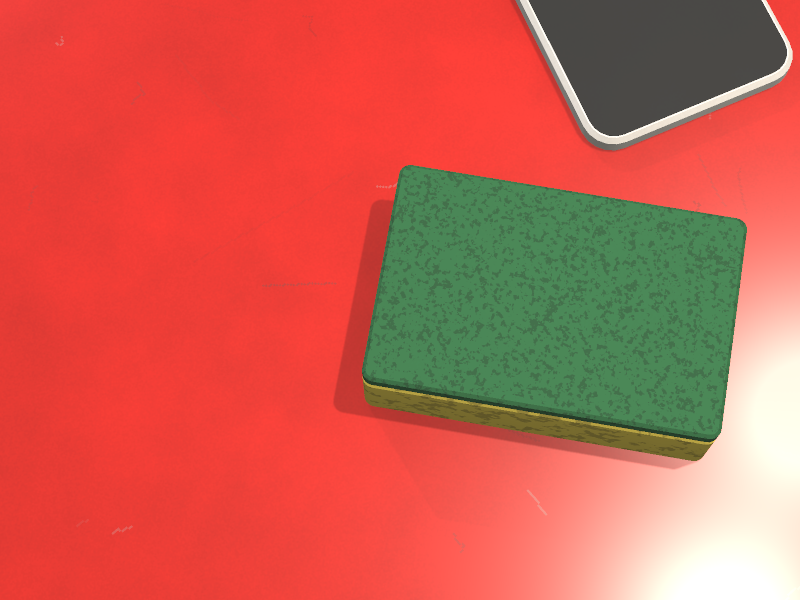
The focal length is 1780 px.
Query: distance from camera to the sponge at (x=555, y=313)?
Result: About 50.0 centimeters from the camera.
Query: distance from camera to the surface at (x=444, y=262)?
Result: About 50.5 centimeters from the camera.
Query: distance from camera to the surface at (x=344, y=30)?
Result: About 56.2 centimeters from the camera.
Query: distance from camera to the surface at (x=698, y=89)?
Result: About 54.6 centimeters from the camera.
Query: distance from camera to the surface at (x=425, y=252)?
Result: About 50.6 centimeters from the camera.
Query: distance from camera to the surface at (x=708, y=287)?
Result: About 50.2 centimeters from the camera.
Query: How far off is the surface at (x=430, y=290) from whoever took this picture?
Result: Roughly 50.2 centimeters from the viewpoint.
